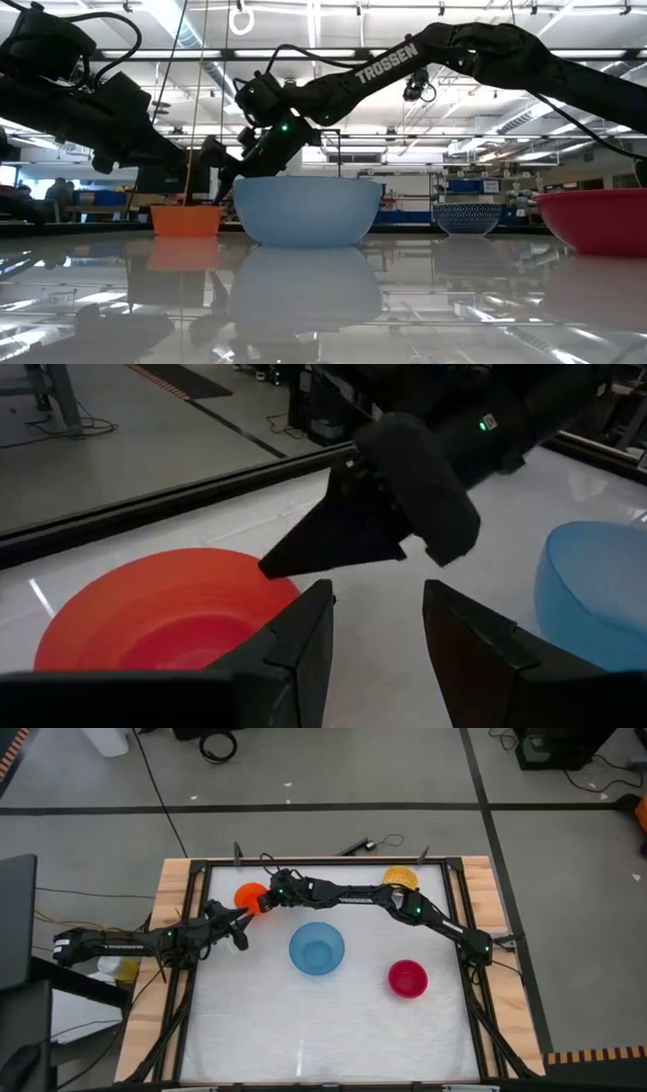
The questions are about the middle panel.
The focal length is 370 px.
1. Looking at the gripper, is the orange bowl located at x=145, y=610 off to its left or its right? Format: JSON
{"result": "left"}
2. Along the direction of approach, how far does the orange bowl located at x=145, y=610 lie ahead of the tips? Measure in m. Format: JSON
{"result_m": 0.09}
